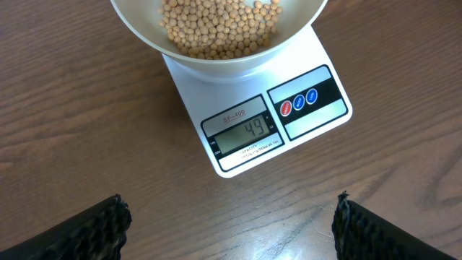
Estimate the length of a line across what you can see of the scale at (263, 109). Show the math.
True size ≈ 15.0 cm
Edges: (191, 119), (327, 56)
Apparent size = sqrt((327 - 191)^2 + (119 - 56)^2) = 150 px
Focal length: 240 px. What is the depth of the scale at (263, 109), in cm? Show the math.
Distance = focal length * true size / apparent size = 240 * 15.0 / 150 = 24.0 cm
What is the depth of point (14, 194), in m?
0.25
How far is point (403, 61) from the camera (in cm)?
25.6
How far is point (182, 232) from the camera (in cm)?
23.8
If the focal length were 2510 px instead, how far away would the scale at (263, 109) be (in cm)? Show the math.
Distance = focal length * true size / apparent size = 2510 * 15.0 / 150 = 251.0 cm
